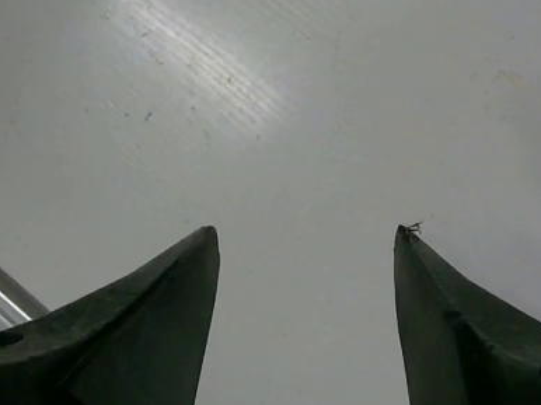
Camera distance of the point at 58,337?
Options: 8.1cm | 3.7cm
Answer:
8.1cm
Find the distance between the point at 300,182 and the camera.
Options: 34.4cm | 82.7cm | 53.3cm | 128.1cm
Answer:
34.4cm
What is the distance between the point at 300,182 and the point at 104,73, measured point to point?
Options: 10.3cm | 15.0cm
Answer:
15.0cm
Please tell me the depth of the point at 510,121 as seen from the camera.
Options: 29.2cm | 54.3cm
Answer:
29.2cm
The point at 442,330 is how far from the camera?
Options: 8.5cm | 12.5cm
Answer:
8.5cm
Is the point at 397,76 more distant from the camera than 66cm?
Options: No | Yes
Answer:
No
